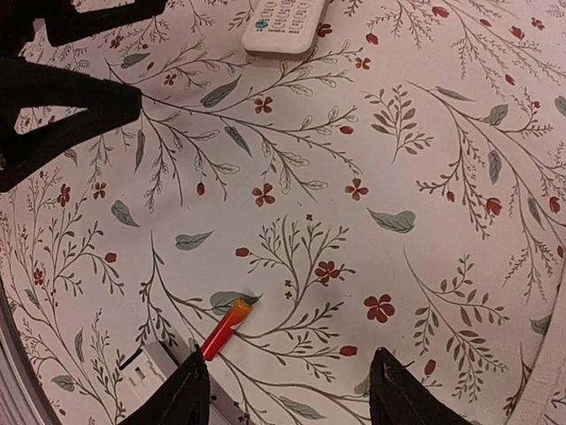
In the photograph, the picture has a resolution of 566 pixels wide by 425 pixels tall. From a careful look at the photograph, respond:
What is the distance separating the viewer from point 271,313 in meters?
0.163

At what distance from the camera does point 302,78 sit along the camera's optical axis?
193 mm

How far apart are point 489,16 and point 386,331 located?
26.7cm

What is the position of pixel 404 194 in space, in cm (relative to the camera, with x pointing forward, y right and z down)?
(16.5, 7.0, -0.9)

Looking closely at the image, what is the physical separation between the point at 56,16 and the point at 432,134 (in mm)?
236

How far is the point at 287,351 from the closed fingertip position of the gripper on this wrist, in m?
0.069

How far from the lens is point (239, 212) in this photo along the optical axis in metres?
0.179

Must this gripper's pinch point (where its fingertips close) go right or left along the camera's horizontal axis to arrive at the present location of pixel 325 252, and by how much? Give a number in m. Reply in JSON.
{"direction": "right", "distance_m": 0.021}

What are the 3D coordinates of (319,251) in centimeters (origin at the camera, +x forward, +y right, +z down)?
(16.7, 2.0, 2.3)

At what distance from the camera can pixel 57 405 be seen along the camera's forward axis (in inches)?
6.74

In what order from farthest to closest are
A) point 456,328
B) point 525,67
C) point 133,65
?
point 133,65 > point 525,67 > point 456,328

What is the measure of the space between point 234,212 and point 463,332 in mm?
153

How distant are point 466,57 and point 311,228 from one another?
0.173 m

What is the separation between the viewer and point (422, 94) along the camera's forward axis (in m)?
0.176

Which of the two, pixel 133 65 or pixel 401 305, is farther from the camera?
pixel 133 65

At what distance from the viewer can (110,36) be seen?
250mm

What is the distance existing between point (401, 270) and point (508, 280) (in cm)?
7.1

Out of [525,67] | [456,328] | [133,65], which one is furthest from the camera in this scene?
[133,65]

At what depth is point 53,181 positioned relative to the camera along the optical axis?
0.217 metres

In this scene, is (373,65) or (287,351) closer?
(287,351)

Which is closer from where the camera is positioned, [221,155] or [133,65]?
[221,155]

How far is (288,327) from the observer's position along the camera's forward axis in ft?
0.525

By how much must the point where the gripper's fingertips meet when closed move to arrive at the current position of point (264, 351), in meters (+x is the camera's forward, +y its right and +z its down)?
(0.066, -0.012, 0.028)

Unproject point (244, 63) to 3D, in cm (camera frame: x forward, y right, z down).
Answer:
(20.5, -3.0, -10.9)

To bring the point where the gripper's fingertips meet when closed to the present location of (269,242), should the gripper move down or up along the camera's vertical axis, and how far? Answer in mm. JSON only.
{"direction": "up", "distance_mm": 34}

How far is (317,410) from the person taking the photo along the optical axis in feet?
0.479

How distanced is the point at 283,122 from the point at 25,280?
0.880 feet
